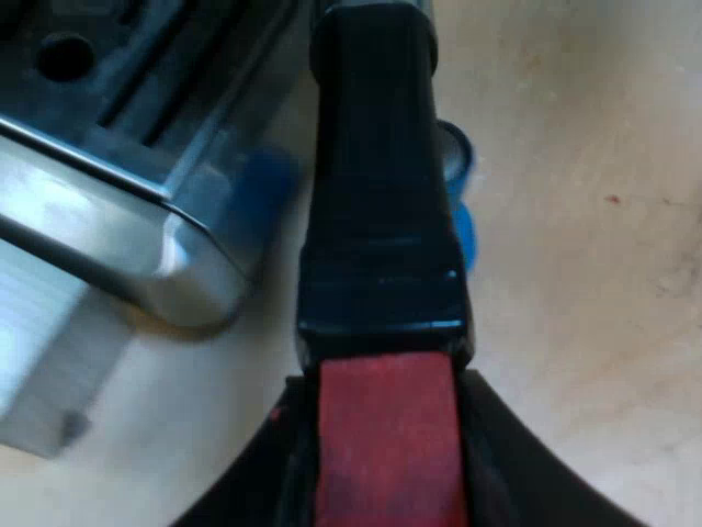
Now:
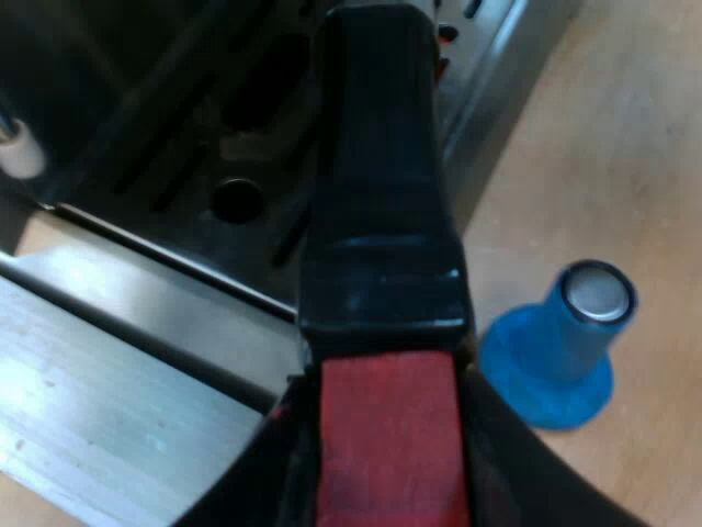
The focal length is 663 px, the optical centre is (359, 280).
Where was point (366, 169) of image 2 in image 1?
moved
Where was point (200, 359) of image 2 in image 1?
[19, 223]
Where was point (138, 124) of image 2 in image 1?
out of view
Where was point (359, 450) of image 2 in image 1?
moved
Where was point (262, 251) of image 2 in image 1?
[88, 112]
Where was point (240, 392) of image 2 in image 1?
[62, 257]
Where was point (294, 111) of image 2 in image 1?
out of view
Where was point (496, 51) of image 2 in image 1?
out of view
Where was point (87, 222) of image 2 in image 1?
out of view
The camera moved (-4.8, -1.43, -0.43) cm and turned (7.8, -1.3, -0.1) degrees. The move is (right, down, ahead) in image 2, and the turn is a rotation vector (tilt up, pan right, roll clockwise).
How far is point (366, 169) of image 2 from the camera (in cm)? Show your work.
Same point in image 1: it moved, so can't triangulate
Depth by eye ~ 11.4 cm
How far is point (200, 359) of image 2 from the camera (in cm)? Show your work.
Same point in image 1: (19, 223)
Lens distortion: small
Corrected for the turn = (19, 223) rotated by (-7.8, 1.3, 0.1) degrees = (39, 313)
Parallax in x = 39 - 200 = -161 px
Pixels from centre = 39 - 359 = -320 px
Depth = (focal length * move right - pixels from centre * move ahead) / parallax = (663 * (-4.8) - (-320) * (-0.43)) / (-161) = (-3182.4 - 137.6) / (-161) = -3320 / (-161) = 20.6 cm
